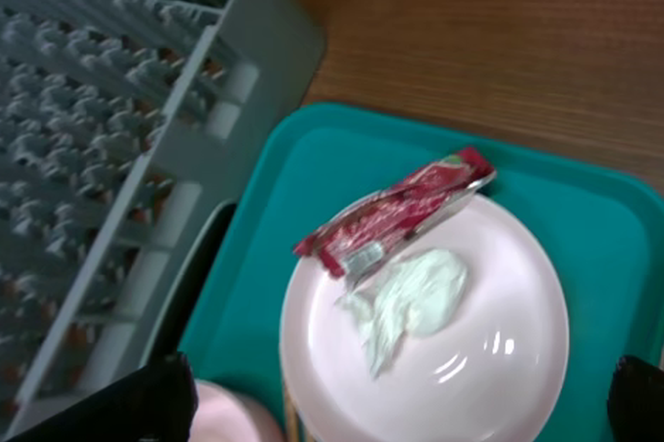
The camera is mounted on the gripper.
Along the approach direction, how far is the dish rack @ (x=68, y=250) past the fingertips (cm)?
27.7 cm

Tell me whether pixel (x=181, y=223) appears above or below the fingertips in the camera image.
above

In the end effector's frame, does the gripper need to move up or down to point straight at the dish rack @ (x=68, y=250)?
down

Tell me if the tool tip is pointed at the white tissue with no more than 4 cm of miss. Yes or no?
no

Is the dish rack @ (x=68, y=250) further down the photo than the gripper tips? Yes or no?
no

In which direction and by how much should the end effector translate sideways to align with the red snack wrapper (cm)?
left: 1.9 cm

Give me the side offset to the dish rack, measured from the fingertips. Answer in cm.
left: 29.3 cm

